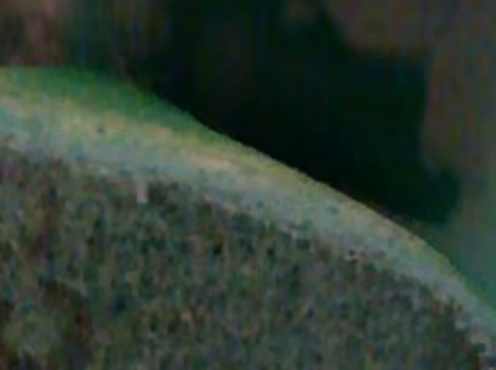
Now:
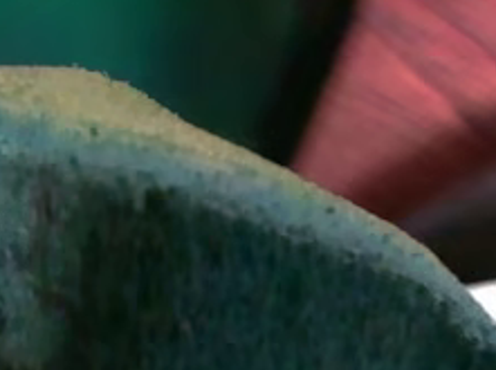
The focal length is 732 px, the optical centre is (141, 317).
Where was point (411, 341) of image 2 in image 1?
on the gripper
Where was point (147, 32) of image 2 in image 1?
[419, 69]
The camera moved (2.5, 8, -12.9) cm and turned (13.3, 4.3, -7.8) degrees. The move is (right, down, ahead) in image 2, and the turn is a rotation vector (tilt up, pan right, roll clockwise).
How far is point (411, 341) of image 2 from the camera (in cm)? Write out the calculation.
Match in image 1: it moves with the camera, so can't triangulate
Estimated depth ≈ 6.6 cm
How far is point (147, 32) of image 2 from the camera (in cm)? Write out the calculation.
Match in image 1: (419, 69)
Lens distortion: small
Without the rotation = (419, 69) rotated by (-13.3, -4.3, 7.8) degrees = (365, 284)
Parallax in y = 284 − 32 = 252 px
Pixels from centre = 284 − 317 = -33 px
Depth = (focal length × move down − pixels from centre × move ahead) / parallax = (732 × 8 − (-33) × (-12.9)) / 252 = (5856 − 425.7) / 252 = 5430.3 / 252 = 21.5 cm
